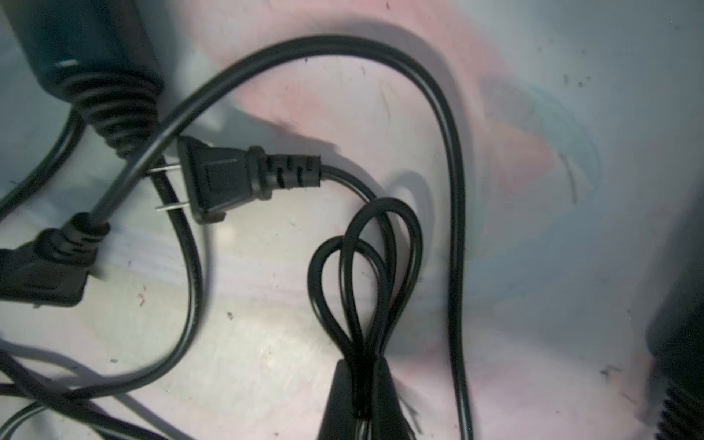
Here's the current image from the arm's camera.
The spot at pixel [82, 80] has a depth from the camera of 69 millimeters.
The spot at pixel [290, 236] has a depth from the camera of 100 millimeters.
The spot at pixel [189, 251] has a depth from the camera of 97 millimeters.
